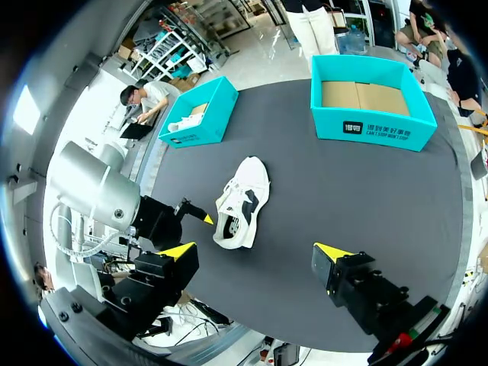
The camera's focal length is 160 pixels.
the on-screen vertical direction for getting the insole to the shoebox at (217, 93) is up
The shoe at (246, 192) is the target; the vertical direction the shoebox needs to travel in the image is down.
